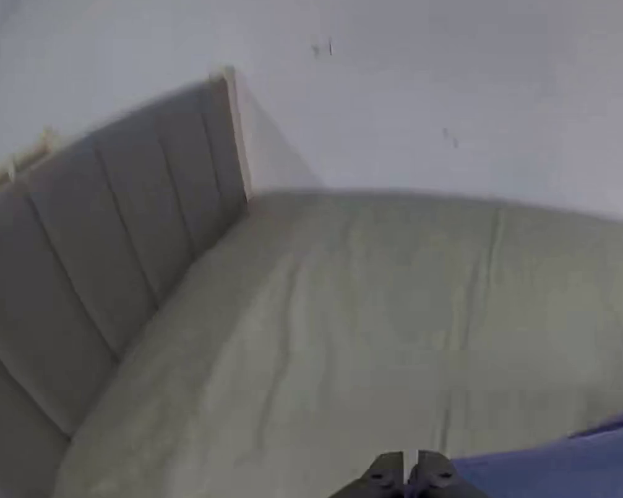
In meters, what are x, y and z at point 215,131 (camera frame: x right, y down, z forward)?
(-0.257, -0.304, 0.883)

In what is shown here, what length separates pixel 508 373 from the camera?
1.373 ft

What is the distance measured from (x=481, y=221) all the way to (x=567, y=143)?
0.34 meters

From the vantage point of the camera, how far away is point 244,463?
0.38 m

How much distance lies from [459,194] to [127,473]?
0.98 m

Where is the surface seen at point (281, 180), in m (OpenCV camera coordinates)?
(-0.096, -0.206, 1.070)

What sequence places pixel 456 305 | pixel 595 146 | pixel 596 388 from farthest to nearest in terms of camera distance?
1. pixel 595 146
2. pixel 456 305
3. pixel 596 388

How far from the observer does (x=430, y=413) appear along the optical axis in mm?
394

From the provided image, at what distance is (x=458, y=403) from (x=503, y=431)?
7.2 centimetres

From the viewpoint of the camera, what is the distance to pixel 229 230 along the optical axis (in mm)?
917

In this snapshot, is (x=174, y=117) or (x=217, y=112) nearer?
(x=174, y=117)

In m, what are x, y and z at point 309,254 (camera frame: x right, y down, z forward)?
(-0.006, 0.012, 0.748)

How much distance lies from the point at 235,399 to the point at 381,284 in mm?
325

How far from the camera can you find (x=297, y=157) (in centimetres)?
102.0

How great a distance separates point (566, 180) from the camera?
790 millimetres

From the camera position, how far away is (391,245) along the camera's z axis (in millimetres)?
741

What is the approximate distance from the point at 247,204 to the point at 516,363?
2.731 feet

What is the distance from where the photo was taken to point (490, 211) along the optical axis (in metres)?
0.84

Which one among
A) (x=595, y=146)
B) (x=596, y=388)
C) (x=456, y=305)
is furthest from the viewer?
(x=595, y=146)

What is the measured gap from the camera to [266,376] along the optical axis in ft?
1.62

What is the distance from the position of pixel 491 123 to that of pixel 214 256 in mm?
752

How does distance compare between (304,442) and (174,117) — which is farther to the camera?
(174,117)
